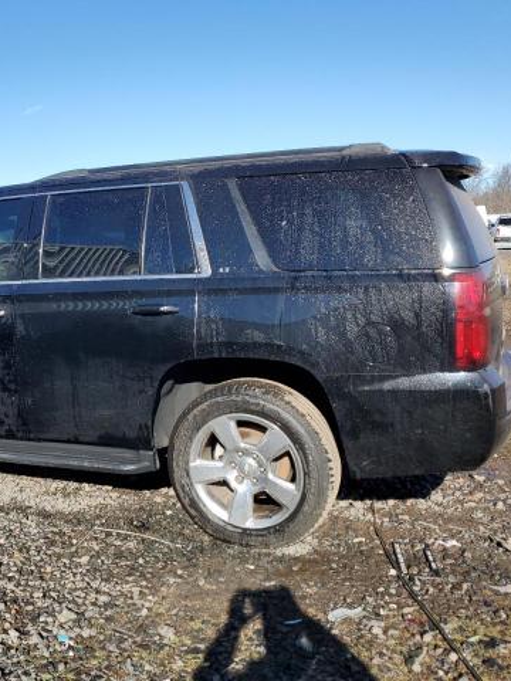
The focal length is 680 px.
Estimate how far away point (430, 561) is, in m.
3.383
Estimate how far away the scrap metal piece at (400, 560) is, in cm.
339.5
